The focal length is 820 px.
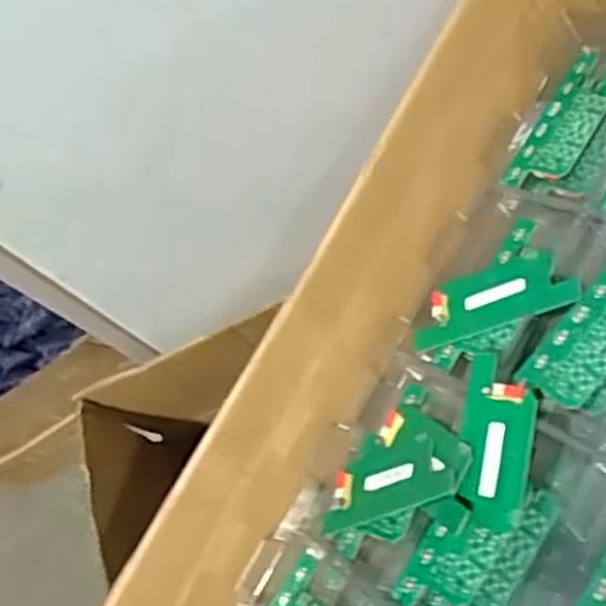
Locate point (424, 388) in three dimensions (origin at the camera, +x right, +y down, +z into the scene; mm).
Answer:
(98, 67, 645)

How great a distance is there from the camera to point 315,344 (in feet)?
2.133

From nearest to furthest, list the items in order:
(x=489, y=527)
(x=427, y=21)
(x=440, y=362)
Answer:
(x=489, y=527), (x=440, y=362), (x=427, y=21)

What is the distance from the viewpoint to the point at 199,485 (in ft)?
2.039

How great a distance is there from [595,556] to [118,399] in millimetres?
579

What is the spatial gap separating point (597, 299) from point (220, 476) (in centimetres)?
30.6

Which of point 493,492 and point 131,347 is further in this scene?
point 131,347

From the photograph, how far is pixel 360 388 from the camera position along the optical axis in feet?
2.235

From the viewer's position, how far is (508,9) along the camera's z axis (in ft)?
2.144

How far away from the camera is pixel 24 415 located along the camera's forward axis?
3.800 ft

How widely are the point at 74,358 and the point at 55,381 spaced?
0.043m

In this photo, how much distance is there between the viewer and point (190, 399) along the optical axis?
1013 millimetres

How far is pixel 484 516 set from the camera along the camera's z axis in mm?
546

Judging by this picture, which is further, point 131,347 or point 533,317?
point 131,347

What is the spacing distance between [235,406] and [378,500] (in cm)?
12.7

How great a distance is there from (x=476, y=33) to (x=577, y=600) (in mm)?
428

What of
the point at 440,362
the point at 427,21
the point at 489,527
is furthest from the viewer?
the point at 427,21

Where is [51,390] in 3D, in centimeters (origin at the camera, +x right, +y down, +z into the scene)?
(-32.3, 11.3, 114.1)

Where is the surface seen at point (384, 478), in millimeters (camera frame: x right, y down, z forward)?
(63, 130, 608)

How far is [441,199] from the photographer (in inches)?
26.29

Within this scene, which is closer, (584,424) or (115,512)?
(584,424)

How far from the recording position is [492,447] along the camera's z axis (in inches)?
21.60

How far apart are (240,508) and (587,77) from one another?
451mm
